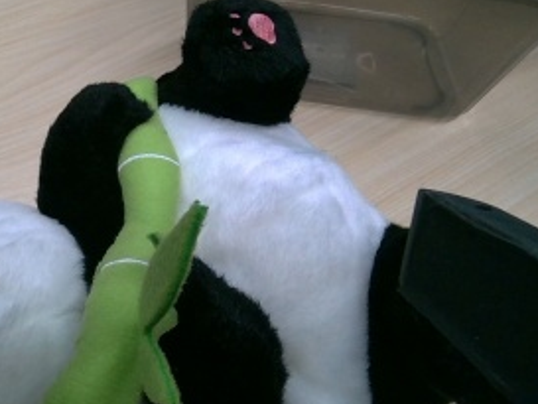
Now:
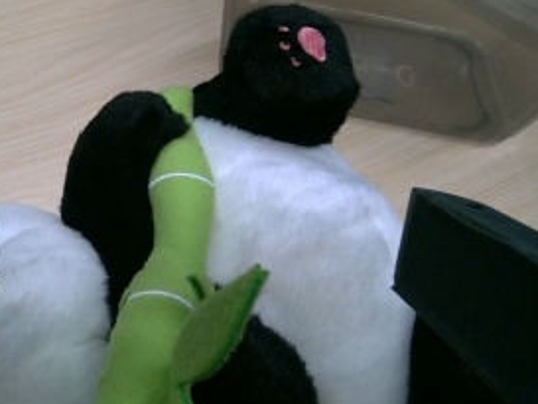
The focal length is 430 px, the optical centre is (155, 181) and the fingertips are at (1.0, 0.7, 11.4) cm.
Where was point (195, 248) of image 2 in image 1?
[162, 220]
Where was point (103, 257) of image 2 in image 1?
[78, 239]
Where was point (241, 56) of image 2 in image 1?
[197, 43]
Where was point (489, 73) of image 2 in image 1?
[442, 54]
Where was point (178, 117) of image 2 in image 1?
[142, 104]
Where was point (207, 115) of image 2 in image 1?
[171, 102]
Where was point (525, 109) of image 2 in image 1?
[476, 84]
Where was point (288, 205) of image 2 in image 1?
[248, 177]
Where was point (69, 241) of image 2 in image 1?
[46, 226]
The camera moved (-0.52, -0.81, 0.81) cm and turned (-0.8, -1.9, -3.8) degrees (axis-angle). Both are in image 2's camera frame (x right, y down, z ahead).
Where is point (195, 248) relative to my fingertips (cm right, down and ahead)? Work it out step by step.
Match in image 1: (162, 220)
Lens distortion: small
With the camera's turn undone = (162, 220) rotated by (0.8, 1.9, 3.8) degrees = (174, 215)
Parallax in y = 215 - 248 = -33 px
Pixels from centre = 215 - 181 = 34 px
Depth = (focal length * move down - pixels from centre * move ahead) / parallax = (430 * (-0.81) - 34 * 0.81) / (-33) = (-348.3 - 27.54) / (-33) = -375.84 / (-33) = 11.4 cm
Right of the camera = (x - centre x) * depth / focal length = (195 - 155) * 11.4 / 430 = 1.1 cm
Down from the camera = (y - centre y) * depth / focal length = (248 - 181) * 11.4 / 430 = 1.8 cm
From the fingertips = (right, down, depth) - fingertips = (1.1, 1.8, 11.4) - (1.0, 0.7, 11.4) = (0.1, 1.1, 0.0) cm
If I closed now, would that point be between the fingertips? yes
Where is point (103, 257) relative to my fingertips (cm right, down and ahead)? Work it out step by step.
Match in image 1: (78, 239)
Lens distortion: small
With the camera's turn undone = (78, 239) rotated by (0.8, 1.9, 3.8) degrees = (89, 228)
Parallax in y = 228 - 257 = -29 px
Pixels from centre = 228 - 181 = 47 px
Depth = (focal length * move down - pixels from centre * move ahead) / parallax = (430 * (-0.81) - 47 * 0.81) / (-29) = (-348.3 - 38.07) / (-29) = -386.37 / (-29) = 13.3 cm
Right of the camera = (x - centre x) * depth / focal length = (103 - 155) * 13.3 / 430 = -1.6 cm
Down from the camera = (y - centre y) * depth / focal length = (257 - 181) * 13.3 / 430 = 2.4 cm
From the fingertips = (right, down, depth) - fingertips = (-1.6, 2.4, 13.3) - (1.0, 0.7, 11.4) = (-2.6, 1.7, 1.9) cm
If I closed now, would that point be between the fingertips? no
